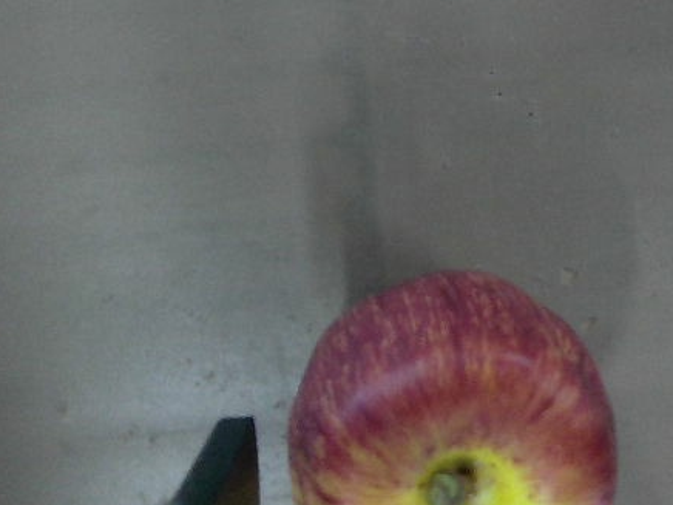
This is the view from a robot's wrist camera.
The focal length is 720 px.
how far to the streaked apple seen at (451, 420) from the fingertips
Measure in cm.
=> About 3.8 cm
